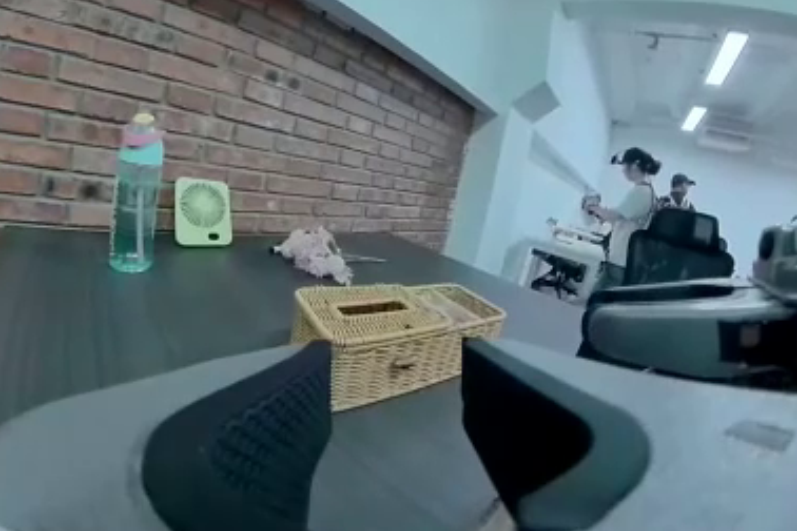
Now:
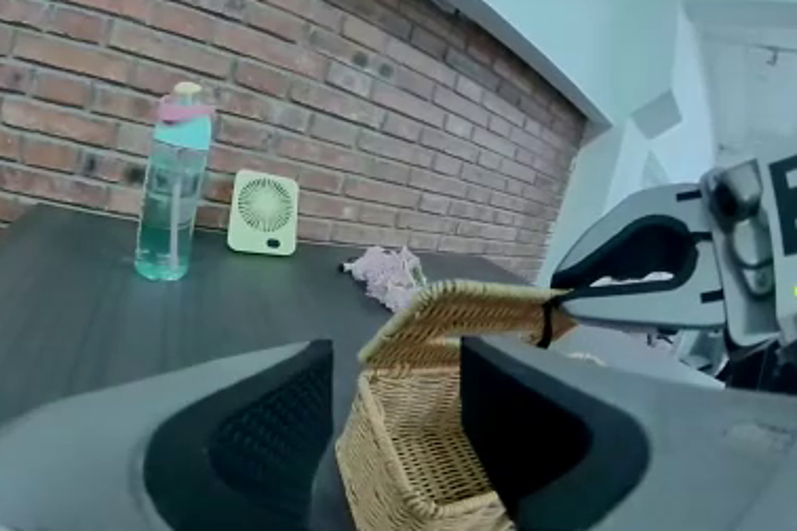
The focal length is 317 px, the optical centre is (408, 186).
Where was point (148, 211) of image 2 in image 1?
[119, 222]
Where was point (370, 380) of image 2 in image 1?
[302, 297]
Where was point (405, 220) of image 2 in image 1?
[321, 207]
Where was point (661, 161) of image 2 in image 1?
[547, 138]
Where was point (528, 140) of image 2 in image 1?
[422, 131]
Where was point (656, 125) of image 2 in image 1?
[537, 110]
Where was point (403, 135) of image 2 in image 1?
[313, 137]
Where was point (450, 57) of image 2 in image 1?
[348, 68]
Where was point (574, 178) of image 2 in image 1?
[468, 160]
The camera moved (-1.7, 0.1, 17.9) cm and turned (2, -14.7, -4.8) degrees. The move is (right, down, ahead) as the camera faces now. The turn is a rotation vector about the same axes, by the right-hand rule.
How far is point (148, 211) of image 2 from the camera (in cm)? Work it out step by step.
Match in image 1: (119, 222)
Lens distortion: too large to triangulate
Depth ≈ 35.7 cm
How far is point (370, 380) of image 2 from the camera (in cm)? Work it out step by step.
Match in image 1: (302, 297)
Lens distortion: too large to triangulate
Depth ≈ 21.4 cm
